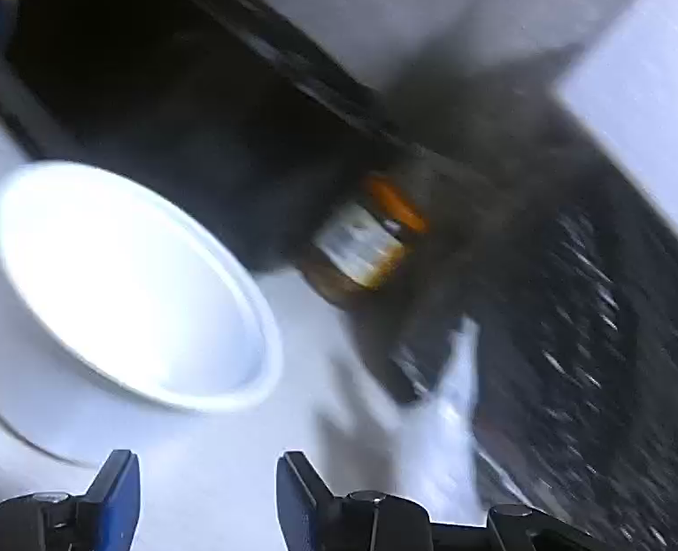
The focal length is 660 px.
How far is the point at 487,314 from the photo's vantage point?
20.45 inches

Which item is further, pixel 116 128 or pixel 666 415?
pixel 666 415

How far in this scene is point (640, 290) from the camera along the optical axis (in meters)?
0.473

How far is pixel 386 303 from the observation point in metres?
0.641

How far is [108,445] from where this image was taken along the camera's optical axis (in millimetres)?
266

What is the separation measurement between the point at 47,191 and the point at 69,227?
0.028 meters

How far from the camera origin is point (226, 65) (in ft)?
1.217

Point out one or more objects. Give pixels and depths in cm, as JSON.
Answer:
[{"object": "black appliance", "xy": [167, 112], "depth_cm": 38.4}, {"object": "white paper cup", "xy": [127, 299], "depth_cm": 34.4}, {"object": "orange lid", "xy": [396, 203], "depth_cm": 59.5}]

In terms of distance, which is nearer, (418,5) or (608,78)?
(608,78)

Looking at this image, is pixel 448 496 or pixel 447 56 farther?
pixel 447 56

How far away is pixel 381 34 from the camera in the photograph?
0.647m

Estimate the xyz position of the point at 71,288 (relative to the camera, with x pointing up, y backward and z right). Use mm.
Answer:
(-6, -328, -139)

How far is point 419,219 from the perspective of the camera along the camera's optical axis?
1.970ft

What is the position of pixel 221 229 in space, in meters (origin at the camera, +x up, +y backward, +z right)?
(0.029, -0.417, -0.074)

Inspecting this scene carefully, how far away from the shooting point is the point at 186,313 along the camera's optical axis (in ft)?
1.128

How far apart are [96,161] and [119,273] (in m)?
0.100

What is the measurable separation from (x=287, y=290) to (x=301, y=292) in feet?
0.066

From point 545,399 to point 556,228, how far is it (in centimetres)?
13.4
